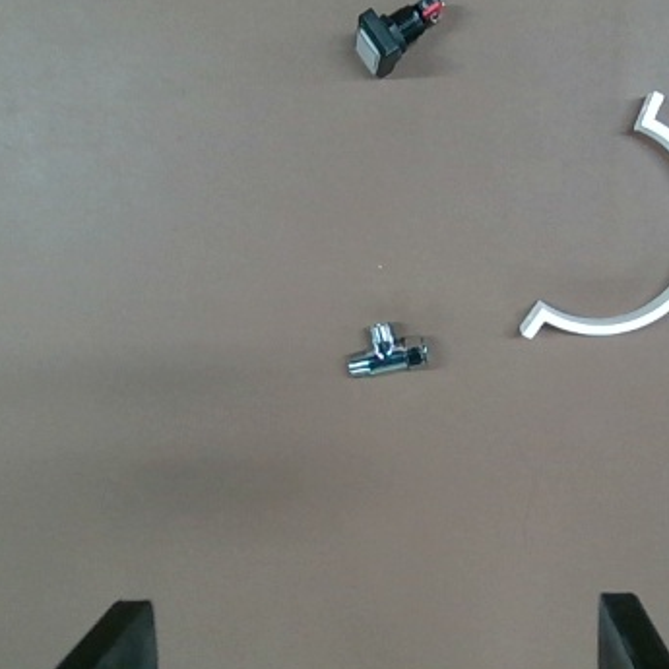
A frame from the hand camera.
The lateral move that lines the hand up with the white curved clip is 16cm to the right.
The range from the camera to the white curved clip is 52cm.
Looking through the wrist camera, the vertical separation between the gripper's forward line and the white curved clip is 17cm up.
